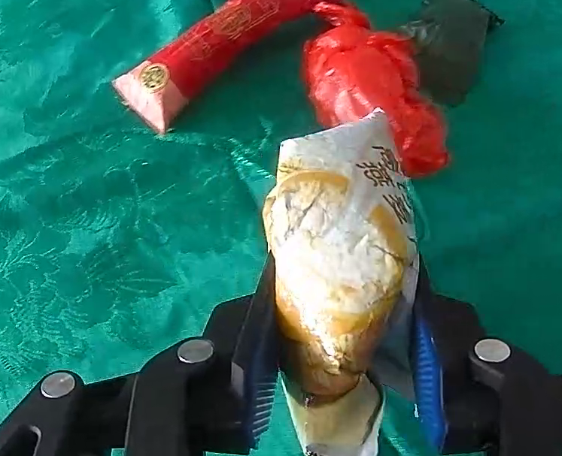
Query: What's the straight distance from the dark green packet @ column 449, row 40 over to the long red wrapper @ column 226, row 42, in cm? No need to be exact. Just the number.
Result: 12
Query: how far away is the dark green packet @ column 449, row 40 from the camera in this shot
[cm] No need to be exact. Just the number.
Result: 22
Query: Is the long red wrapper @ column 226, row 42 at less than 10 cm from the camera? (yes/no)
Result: No
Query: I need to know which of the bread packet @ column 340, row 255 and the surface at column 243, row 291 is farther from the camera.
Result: surface at column 243, row 291
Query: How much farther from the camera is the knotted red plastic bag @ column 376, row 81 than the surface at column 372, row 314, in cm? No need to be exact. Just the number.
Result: 9
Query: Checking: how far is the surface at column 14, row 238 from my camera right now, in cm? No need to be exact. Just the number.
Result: 18
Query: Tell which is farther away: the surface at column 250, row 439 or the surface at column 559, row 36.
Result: surface at column 559, row 36
